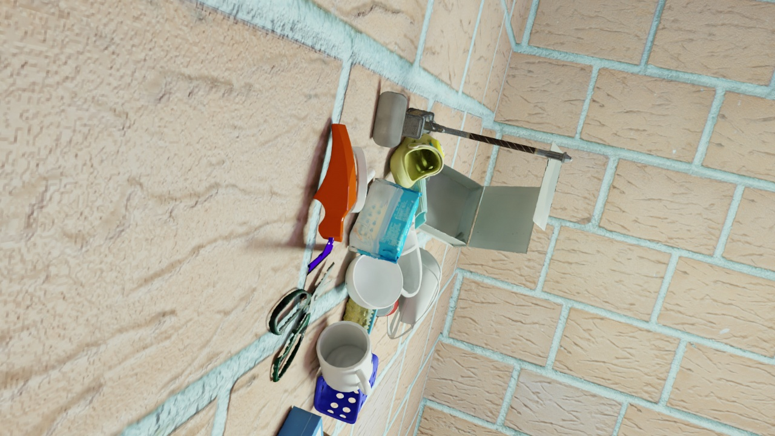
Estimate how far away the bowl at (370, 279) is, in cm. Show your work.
Edge pixels: (345, 281), (403, 281)
Physical span ≈ 10.4 cm
Apparent span = 403 - 345 = 58 px
Focal length ≈ 560 px
Distance from the camera = focal length × physical span / apparent span = 560 × 10.4 / 58 = 100.4 cm
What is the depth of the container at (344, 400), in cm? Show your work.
Edge pixels: (373, 353), (346, 422)
Physical span ≈ 13.9 cm
Apparent span = √((373 - 346)² + (422 - 353)²) = 74 px
Distance from the camera = focal length × physical span / apparent span = 560 × 13.9 / 74 = 105.2 cm
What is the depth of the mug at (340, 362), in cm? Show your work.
Edge pixels: (344, 320), (344, 392)
Physical span ≈ 12.3 cm
Apparent span = 392 - 320 = 72 px
Distance from the camera = focal length × physical span / apparent span = 560 × 12.3 / 72 = 95.7 cm
